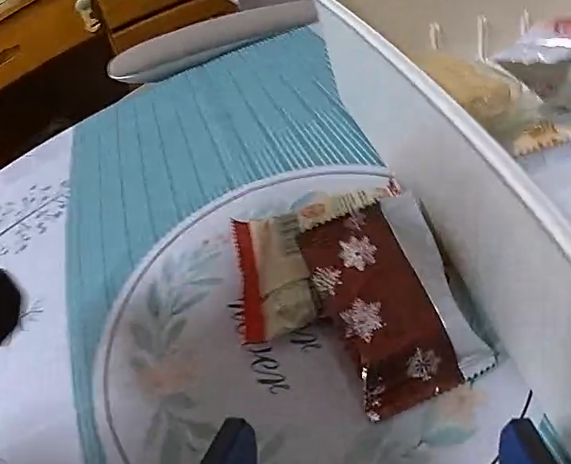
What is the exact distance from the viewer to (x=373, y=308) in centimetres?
17.6

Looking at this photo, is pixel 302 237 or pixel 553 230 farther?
pixel 302 237

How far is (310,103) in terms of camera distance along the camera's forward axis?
0.33 metres

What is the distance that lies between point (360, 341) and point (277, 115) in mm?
199

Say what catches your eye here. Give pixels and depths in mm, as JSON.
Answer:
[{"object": "grey chair", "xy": [217, 38], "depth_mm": 425}, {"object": "wooden desk", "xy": [1, 62], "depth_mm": 962}, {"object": "tablecloth", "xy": [217, 133], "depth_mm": 328}, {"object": "white bin", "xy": [454, 195], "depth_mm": 164}, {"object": "brown wrapper", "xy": [383, 326], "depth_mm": 171}, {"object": "red-edged wrapper", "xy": [269, 270], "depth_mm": 210}]

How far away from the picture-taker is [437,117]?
5.84 inches

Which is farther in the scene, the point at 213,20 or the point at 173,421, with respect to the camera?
the point at 213,20

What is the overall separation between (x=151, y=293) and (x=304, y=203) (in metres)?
0.09

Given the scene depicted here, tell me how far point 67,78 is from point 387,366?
1.58m

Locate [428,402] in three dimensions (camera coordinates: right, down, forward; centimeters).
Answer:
(5.1, 6.2, 16.4)

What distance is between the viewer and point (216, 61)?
1.381 ft

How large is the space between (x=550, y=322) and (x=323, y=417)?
3.61 inches

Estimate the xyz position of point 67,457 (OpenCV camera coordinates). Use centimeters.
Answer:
(-10.2, 9.4, 18.4)

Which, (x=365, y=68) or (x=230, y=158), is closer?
(x=365, y=68)

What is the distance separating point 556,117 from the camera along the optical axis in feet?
0.73

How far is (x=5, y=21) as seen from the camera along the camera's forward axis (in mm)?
913

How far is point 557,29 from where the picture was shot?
0.22 meters

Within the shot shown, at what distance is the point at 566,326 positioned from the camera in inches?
4.23
